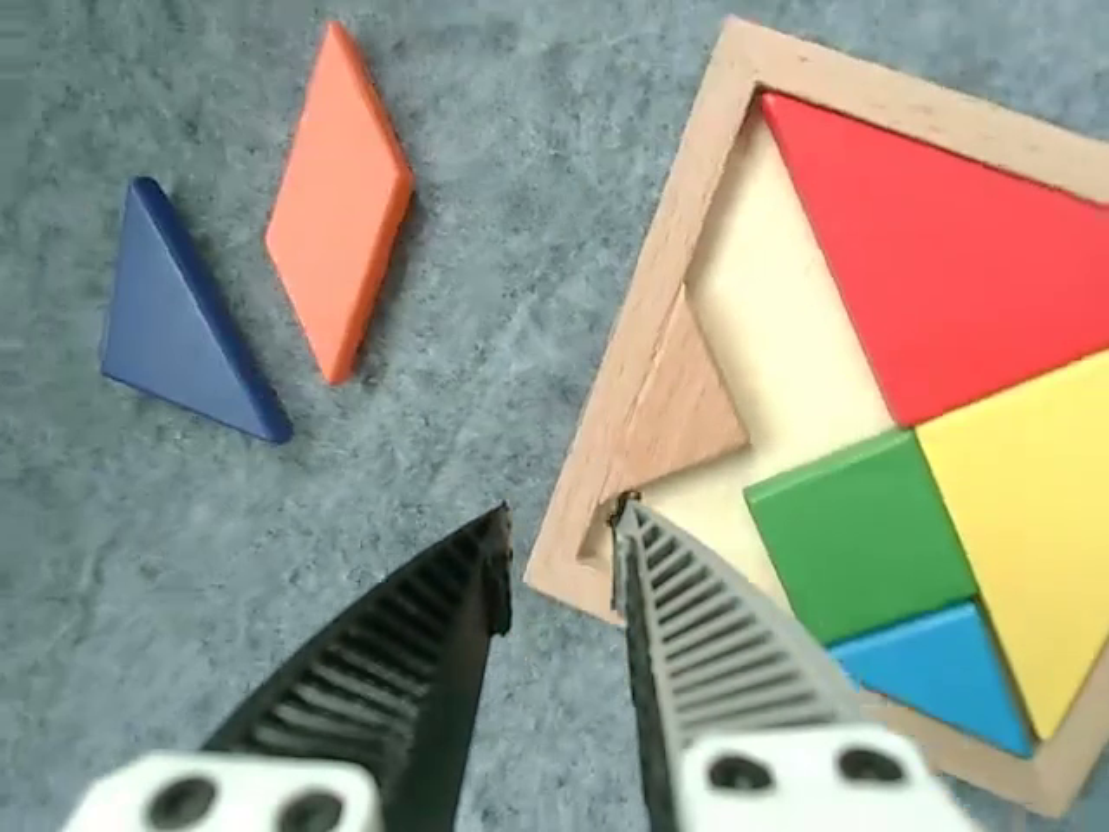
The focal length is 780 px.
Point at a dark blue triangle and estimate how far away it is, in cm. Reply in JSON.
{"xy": [175, 319], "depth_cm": 17.9}
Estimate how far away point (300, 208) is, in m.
0.171
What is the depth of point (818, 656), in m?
0.091
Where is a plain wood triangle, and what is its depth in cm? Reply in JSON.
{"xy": [680, 415], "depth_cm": 16.8}
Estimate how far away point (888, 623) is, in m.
0.161
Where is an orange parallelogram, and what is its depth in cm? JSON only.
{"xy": [342, 198], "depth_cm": 16.8}
